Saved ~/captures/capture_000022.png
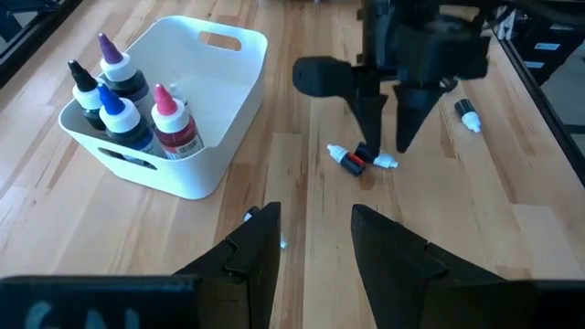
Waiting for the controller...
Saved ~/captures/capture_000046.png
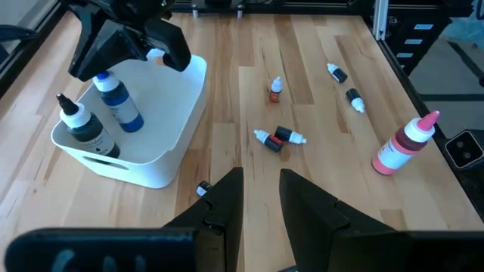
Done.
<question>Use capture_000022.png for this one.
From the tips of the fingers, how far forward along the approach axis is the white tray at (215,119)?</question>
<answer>approx. 0.280m</answer>
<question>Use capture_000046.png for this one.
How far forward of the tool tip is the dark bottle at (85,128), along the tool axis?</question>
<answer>approx. 0.176m</answer>
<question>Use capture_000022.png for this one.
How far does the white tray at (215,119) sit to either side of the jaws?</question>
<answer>left: 0.112m</answer>
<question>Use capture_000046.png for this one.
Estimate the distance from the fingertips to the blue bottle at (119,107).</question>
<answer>approx. 0.304m</answer>
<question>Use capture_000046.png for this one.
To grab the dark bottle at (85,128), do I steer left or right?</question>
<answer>left</answer>
